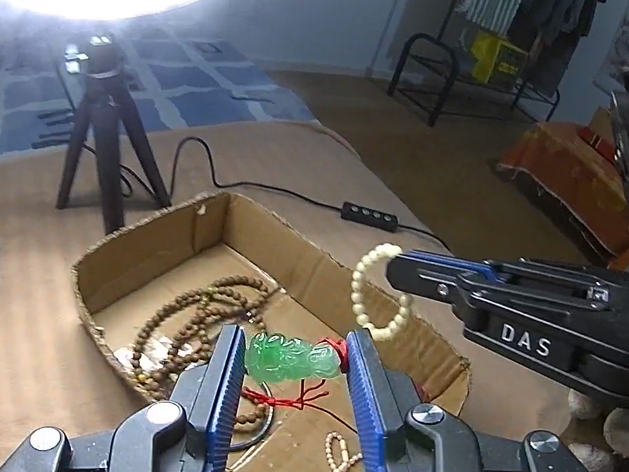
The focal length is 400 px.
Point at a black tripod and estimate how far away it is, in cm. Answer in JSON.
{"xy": [106, 105], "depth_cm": 26.2}
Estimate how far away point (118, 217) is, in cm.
30.2
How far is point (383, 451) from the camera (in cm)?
7.0
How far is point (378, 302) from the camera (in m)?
0.302
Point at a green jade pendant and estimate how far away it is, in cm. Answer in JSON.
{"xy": [275, 358], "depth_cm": 11.6}
